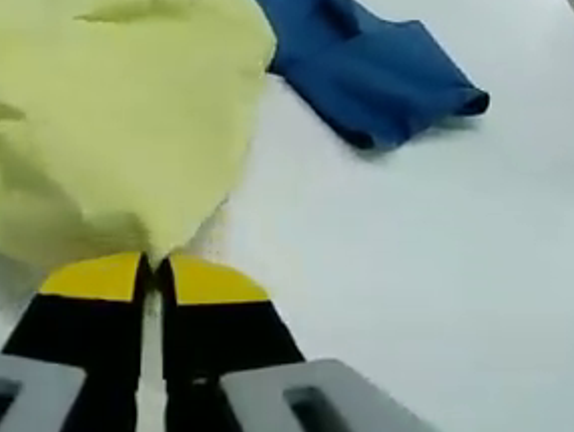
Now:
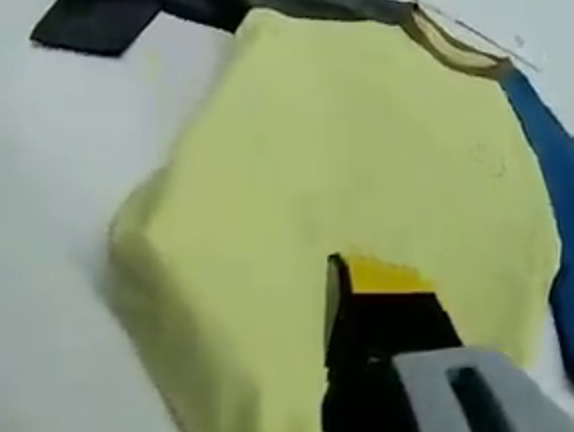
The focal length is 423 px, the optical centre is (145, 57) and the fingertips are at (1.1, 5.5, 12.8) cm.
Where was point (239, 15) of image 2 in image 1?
out of view
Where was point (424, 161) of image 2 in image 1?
[119, 21]
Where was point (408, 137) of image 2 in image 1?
[102, 9]
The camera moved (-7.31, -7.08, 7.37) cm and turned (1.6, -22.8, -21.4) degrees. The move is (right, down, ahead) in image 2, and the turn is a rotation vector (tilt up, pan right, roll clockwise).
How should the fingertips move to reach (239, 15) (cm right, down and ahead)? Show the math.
Same point in image 1: out of view, so can't triangulate
Depth by eye: about 36.1 cm
Right of the camera: about 8.2 cm
Down from the camera: about -3.7 cm
From the fingertips = (right, down, depth) - fingertips = (8.2, -3.7, 36.1) - (1.1, 5.5, 12.8) = (7.1, -9.2, 23.3) cm
Between the fingers? no
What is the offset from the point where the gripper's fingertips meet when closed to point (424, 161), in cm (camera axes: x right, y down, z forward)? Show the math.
Same point in image 1: (119, 21)
Lens distortion: too large to triangulate
Depth by eye: about 23.6 cm
Right of the camera: about 18.9 cm
Down from the camera: about 7.0 cm
From the fingertips = (right, down, depth) - fingertips = (18.9, 7.0, 23.6) - (1.1, 5.5, 12.8) = (17.8, 1.5, 10.8) cm
Between the fingers? no
